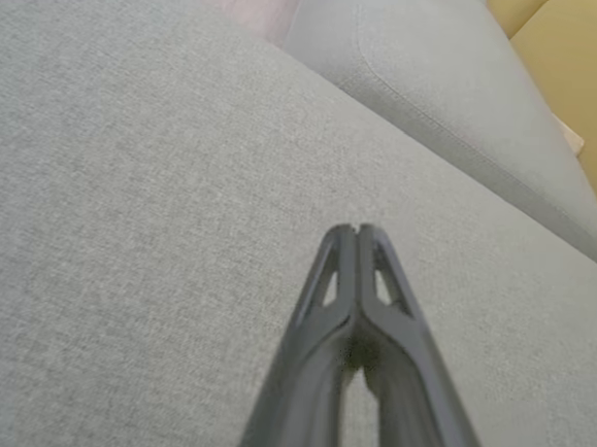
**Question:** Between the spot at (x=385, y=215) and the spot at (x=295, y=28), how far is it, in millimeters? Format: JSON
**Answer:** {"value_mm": 706}

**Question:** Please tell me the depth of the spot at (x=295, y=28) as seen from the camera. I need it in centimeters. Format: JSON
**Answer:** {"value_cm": 91.7}

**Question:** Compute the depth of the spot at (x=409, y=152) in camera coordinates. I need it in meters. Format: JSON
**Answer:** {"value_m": 0.414}

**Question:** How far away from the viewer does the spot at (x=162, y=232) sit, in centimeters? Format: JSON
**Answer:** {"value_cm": 21.2}

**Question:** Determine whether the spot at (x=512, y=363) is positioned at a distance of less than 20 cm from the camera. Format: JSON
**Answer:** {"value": false}

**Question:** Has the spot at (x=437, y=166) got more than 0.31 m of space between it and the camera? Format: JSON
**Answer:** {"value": true}

